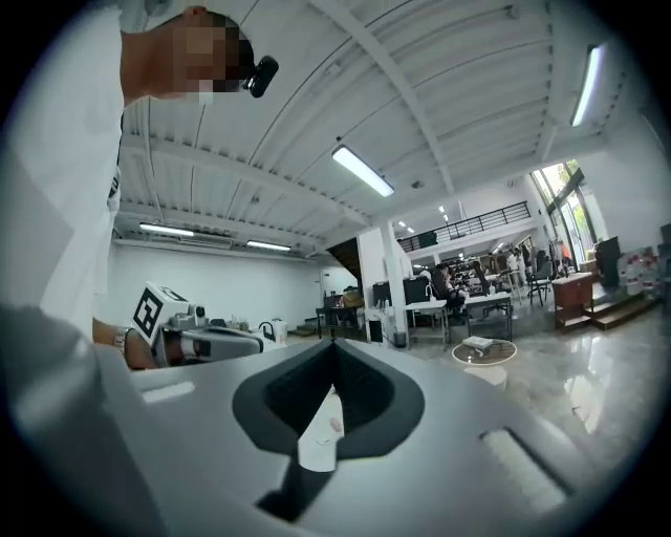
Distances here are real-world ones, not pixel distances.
est. distance pixel (420, 304) to pixel (229, 319): 4.73 m.
pixel (225, 276) depth from viewpoint: 3.97 m.
pixel (373, 291) to pixel (336, 209) dist: 2.03 m.
Euclidean distance pixel (225, 276) to pixel (264, 187): 3.20 m.
